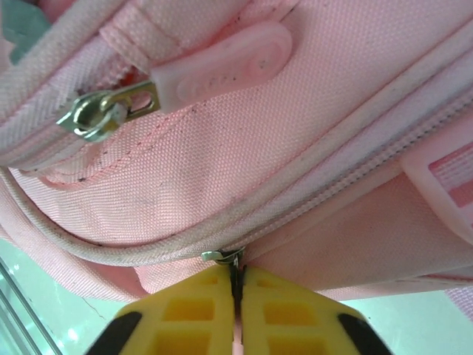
Would turning the camera left swing it toward or away from the metal zip slider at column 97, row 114?
=> Toward
Hit the metal zip slider sideways toward the nearest side edge of the frame. Which way is that, right or left?
=> Left
